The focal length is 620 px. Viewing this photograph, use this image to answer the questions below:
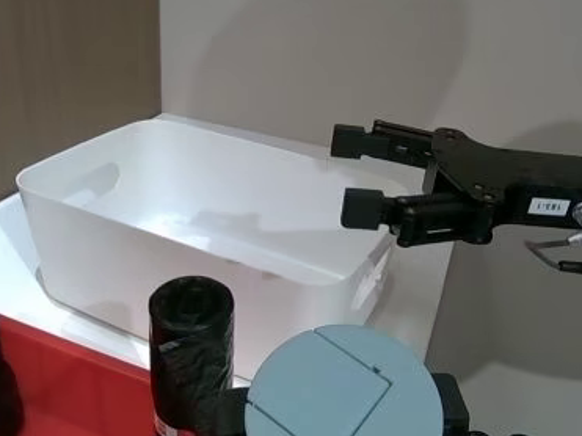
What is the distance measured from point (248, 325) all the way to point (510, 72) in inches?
20.83

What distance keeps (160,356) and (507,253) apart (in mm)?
740

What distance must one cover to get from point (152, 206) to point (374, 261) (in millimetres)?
281

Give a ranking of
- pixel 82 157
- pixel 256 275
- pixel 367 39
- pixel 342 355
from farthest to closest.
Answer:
pixel 367 39
pixel 82 157
pixel 256 275
pixel 342 355

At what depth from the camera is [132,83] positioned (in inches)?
35.74

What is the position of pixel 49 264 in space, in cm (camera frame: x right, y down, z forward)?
(-20.3, 3.9, 52.8)

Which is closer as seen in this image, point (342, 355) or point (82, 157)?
point (342, 355)

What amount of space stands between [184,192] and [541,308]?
0.590m

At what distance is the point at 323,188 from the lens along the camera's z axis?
2.026 feet

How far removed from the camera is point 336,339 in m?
0.168

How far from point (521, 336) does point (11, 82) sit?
2.644 ft

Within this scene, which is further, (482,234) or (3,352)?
(3,352)

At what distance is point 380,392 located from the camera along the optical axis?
15.9 cm

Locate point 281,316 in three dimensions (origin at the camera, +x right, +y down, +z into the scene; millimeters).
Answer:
(-6, 69, 438)

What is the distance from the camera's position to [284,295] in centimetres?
42.6

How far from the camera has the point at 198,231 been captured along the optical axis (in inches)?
26.46

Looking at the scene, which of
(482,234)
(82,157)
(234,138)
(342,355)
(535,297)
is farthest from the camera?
(535,297)

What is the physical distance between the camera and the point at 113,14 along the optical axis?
0.825 m

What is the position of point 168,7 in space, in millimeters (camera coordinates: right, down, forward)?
(-181, -313, 915)

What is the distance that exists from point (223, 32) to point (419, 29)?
0.286 m

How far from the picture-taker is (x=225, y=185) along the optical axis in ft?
2.159

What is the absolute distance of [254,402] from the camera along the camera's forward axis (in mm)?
161

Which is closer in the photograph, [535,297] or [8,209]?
[8,209]
